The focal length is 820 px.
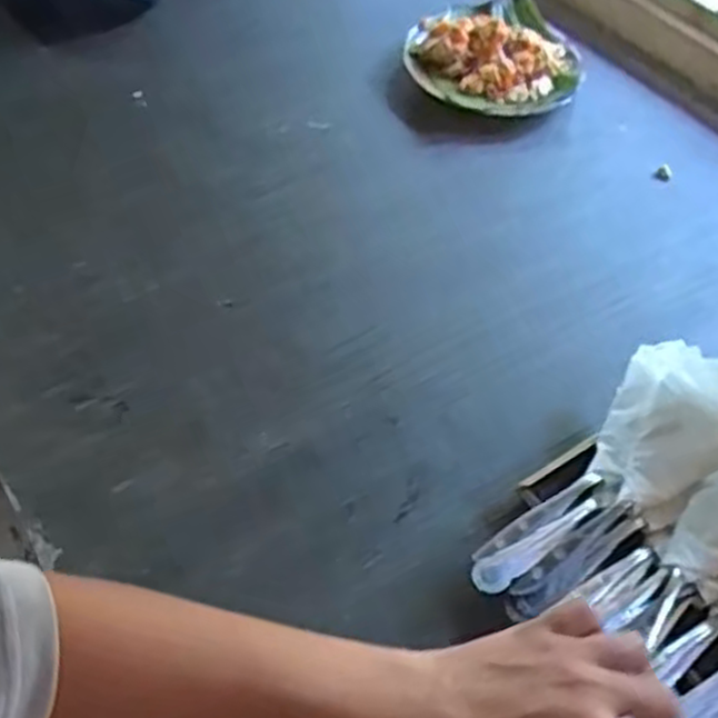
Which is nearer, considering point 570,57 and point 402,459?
point 402,459

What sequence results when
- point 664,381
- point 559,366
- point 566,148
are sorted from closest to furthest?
1. point 664,381
2. point 559,366
3. point 566,148

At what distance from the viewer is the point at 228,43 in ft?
2.88

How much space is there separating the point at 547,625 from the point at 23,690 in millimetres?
258

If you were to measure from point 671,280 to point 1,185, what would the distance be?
63.0 cm

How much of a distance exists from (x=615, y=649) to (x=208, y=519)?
0.883 ft

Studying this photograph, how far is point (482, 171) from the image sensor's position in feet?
2.65

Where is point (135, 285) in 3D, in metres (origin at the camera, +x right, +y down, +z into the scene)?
(-0.190, -0.063, 0.672)

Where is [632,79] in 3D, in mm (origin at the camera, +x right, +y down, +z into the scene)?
(285, -296, 895)

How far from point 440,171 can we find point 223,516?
1.385 ft

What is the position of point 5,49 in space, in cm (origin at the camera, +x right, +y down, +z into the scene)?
(-42.5, -37.2, 92.5)

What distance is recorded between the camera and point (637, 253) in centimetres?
76.1

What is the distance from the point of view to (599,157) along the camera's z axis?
0.83m

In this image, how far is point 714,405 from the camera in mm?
574

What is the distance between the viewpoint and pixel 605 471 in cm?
59.5

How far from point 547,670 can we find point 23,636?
0.809 feet

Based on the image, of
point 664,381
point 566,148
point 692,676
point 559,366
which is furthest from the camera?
point 566,148

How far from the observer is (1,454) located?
22.76 inches

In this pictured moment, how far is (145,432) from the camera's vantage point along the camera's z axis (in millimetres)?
583

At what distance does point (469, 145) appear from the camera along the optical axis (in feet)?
2.74

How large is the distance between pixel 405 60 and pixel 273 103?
147 millimetres

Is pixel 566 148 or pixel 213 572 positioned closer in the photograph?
pixel 213 572

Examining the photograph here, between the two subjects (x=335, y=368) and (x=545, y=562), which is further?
(x=335, y=368)
